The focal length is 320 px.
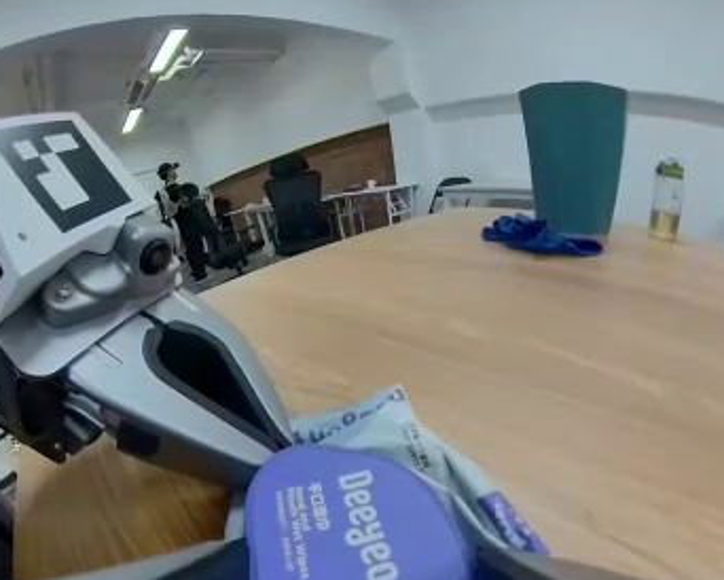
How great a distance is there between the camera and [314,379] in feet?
0.741

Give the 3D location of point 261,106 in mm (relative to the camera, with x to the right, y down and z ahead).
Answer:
(-1374, -2635, 4411)

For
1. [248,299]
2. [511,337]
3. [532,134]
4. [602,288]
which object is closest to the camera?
[511,337]

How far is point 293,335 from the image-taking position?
30.7cm

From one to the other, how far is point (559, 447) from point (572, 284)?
0.880ft

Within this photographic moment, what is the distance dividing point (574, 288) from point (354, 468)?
33.9 centimetres

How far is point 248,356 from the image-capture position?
0.543 feet

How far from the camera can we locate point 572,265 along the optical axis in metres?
0.407

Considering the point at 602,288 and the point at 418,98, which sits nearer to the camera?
the point at 602,288

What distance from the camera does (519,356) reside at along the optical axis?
0.218m

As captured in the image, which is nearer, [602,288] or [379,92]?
[602,288]

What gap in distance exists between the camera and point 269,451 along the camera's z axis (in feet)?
0.411

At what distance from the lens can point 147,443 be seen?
0.339ft

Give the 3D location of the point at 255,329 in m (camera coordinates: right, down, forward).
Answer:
(-0.117, 0.040, 0.342)

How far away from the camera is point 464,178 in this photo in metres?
2.973

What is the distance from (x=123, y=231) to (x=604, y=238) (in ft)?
2.361

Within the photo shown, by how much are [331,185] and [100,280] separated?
4291mm

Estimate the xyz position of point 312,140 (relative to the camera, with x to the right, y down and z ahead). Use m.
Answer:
(-0.610, -1.892, 4.064)

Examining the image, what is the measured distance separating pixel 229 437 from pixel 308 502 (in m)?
0.044

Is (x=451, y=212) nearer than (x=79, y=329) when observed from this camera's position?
No

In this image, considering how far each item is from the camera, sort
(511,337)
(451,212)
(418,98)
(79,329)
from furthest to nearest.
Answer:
(418,98) > (451,212) > (511,337) > (79,329)

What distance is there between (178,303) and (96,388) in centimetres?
6.9

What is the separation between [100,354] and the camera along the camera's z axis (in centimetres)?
10.5
